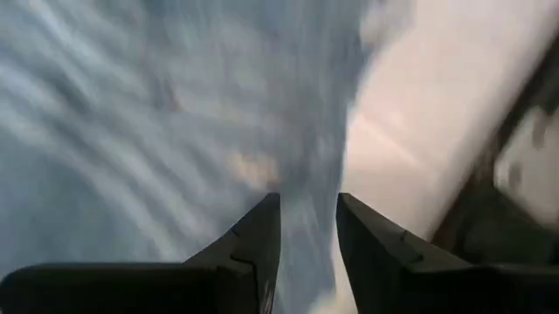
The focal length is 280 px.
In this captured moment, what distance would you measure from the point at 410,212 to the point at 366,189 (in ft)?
0.113

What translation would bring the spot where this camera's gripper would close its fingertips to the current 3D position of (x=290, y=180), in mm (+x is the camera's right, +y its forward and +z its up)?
(-6, 52, 6)

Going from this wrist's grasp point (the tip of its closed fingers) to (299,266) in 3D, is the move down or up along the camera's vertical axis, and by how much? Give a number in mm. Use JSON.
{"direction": "down", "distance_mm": 45}

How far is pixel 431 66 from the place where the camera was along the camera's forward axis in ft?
0.576

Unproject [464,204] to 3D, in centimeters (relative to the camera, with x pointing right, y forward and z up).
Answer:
(11.2, 17.2, -2.9)

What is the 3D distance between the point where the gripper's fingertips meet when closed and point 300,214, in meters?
0.057

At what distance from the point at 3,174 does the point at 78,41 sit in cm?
7.4

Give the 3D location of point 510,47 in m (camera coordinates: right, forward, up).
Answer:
(0.151, 0.185, 0.073)

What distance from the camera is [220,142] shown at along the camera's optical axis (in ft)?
0.501

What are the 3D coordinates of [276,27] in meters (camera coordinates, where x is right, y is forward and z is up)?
(-0.003, 0.153, 0.071)

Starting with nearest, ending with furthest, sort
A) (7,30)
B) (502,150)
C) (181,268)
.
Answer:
(181,268), (7,30), (502,150)

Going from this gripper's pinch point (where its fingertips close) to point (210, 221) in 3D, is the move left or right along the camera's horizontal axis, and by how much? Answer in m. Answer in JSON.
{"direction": "left", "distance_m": 0.049}

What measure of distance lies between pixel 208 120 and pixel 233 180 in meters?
0.035

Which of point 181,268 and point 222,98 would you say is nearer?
point 181,268

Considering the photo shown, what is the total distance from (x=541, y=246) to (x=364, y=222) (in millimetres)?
114

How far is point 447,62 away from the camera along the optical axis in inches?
6.97

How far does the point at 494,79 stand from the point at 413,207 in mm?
100

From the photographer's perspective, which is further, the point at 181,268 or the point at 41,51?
the point at 41,51

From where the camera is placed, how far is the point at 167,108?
0.146m

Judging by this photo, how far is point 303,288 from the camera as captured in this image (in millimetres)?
166

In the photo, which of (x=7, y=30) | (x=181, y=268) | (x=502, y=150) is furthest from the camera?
(x=502, y=150)

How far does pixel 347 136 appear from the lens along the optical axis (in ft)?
0.555

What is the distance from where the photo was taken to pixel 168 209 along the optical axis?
15.1 centimetres

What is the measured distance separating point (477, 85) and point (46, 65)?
0.245m

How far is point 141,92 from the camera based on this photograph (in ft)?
0.471

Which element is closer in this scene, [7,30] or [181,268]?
[181,268]

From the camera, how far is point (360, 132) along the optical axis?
0.561ft
